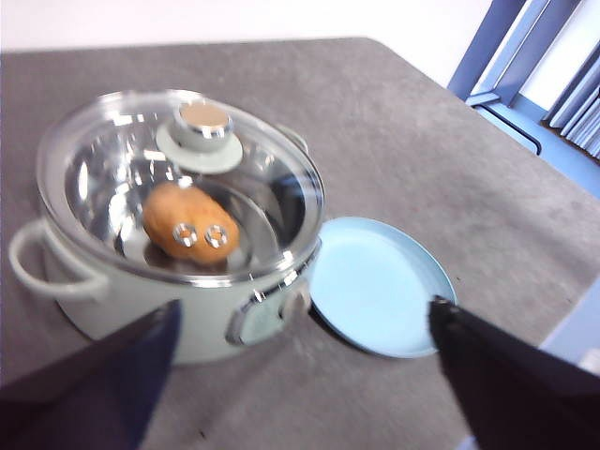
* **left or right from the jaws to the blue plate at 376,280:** right
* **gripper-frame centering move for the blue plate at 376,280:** 3.4 inches right, 7.1 inches down
